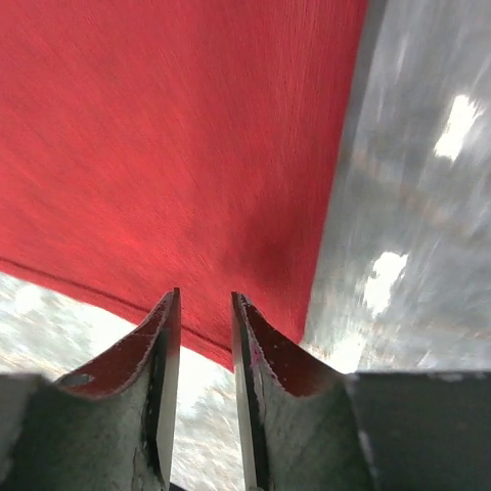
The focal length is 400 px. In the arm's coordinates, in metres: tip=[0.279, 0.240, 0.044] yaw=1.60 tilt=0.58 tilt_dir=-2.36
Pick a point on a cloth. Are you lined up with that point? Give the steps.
Cloth: at (112, 152)
Where the gripper would land: (232, 268)
Gap right in the image ≈ -0.056 m
Gap up in the image ≈ 0.045 m
Image right, in the arm's axes = (cos(yaw), sin(yaw)) = (cos(1.60), sin(1.60)) = (-0.029, 1.000)
Image up, in the arm's axes = (-sin(yaw), cos(yaw)) = (-1.000, -0.029)
Move = gap right × image right + gap up × image up = -0.056 × (-0.029, 1.000) + 0.045 × (-1.000, -0.029) = (-0.043, -0.057) m
New position = tip + move = (0.279, 0.240) + (-0.043, -0.057) = (0.236, 0.183) m
Length of the move = √((-0.043)² + (-0.057)²) = 0.071 m
Lined up (within 0.02 m)? 0.071 ≥ 0.02, so no
